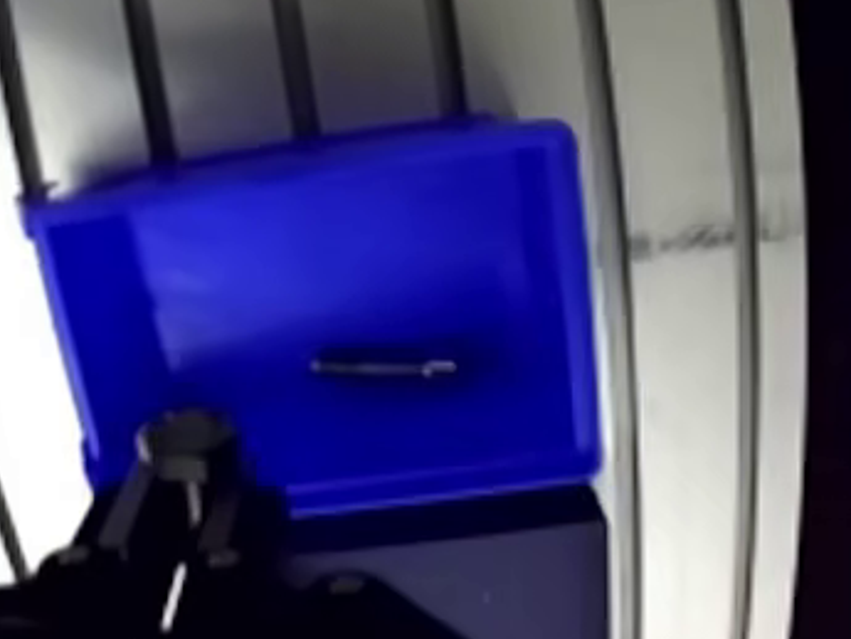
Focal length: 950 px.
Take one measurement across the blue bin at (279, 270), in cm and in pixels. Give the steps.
Real size ~ 10.6 cm
Opposite edges: (295, 147), (341, 510)
Size in pixels = sqrt((341 - 295)**2 + (510 - 147)**2) = 366 px
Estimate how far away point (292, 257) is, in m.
0.322
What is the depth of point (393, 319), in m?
0.329
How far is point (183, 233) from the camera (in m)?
0.320
